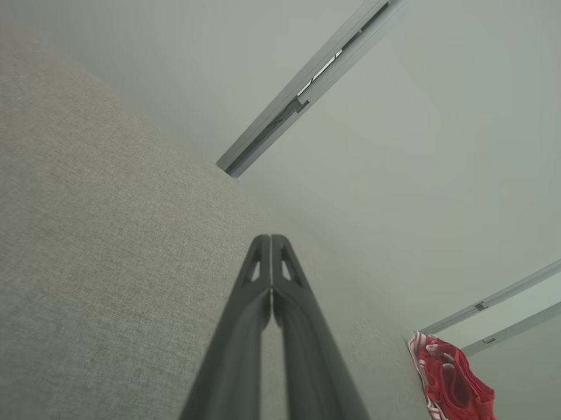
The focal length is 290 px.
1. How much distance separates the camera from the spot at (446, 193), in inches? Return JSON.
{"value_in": 32.3}
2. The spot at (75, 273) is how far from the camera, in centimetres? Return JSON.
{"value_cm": 16.5}
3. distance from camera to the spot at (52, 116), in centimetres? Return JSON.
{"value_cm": 23.5}
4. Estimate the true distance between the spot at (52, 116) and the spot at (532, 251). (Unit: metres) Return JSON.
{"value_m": 1.281}
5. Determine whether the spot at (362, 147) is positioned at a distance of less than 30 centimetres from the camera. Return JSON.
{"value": false}
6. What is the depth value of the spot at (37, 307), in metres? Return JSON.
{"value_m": 0.140}
